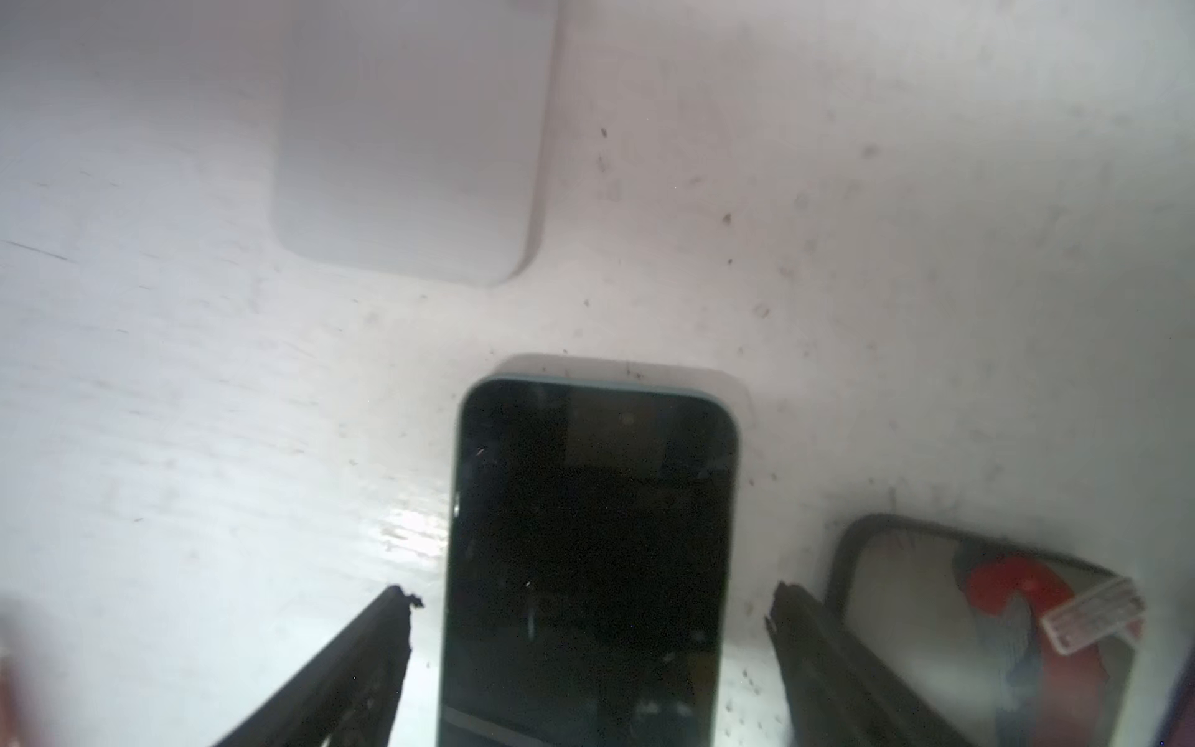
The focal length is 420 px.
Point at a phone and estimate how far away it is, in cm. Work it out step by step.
Position in the image: (595, 473)
Opposite edges: (448, 559), (726, 583)
Size in the image = sqrt((726 - 448)^2 + (583 - 559)^2) = 279 px
True size: about 7.1 cm
Distance from the camera = focal length * true size / size in the image = 420 * 7.1 / 279 = 10.7 cm
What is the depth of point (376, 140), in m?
0.11
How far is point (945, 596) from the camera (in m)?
0.11
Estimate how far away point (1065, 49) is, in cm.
11.0
